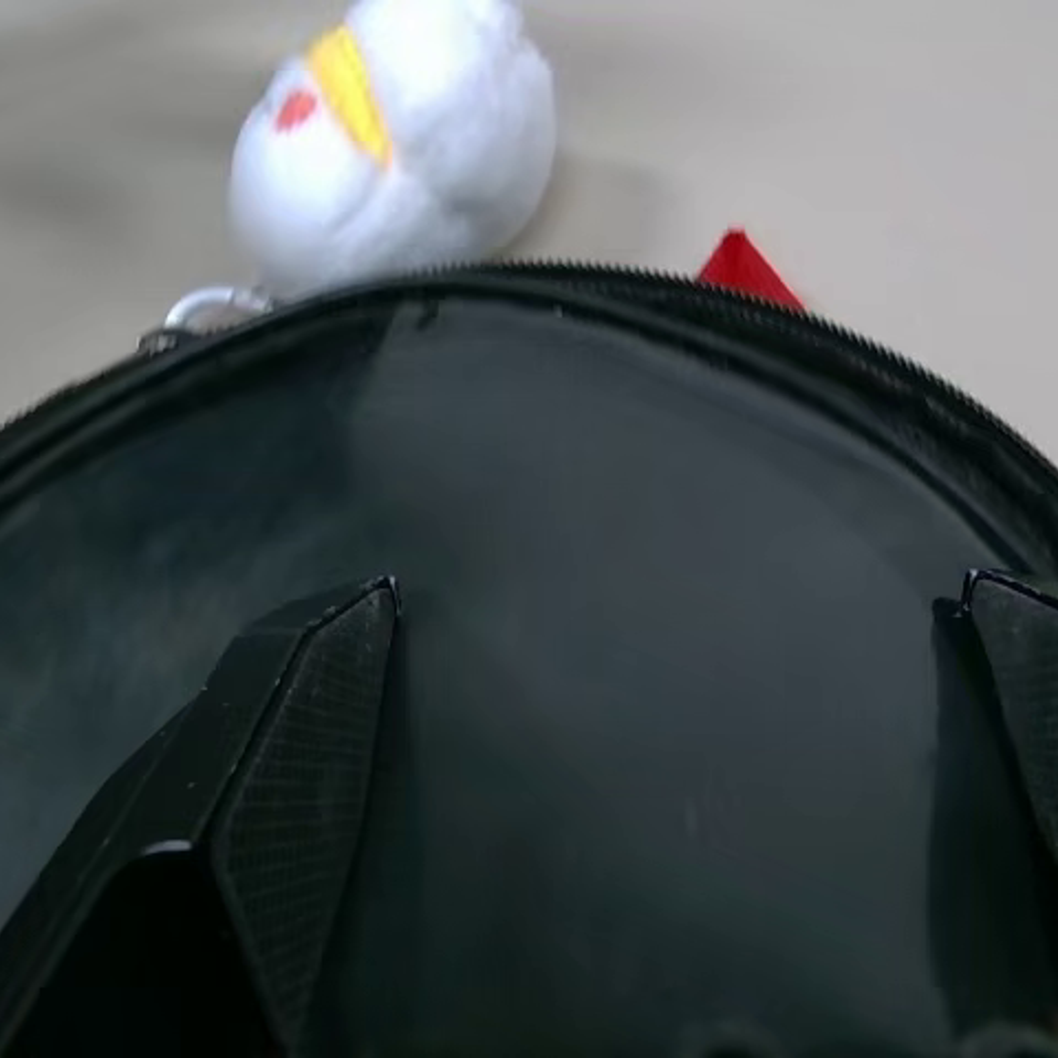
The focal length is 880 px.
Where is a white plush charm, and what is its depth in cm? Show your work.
Pixel: (395, 153)
Opposite edges: (232, 168), (551, 103)
Apparent size = √((551 - 232)² + (168 - 103)²) = 326 px
Actual size ≈ 5.9 cm
Distance from the camera = focal length × actual size / apparent size = 880 × 5.9 / 326 = 15.9 cm
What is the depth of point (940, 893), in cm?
8.5
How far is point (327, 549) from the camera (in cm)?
11.3
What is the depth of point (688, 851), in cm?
8.9
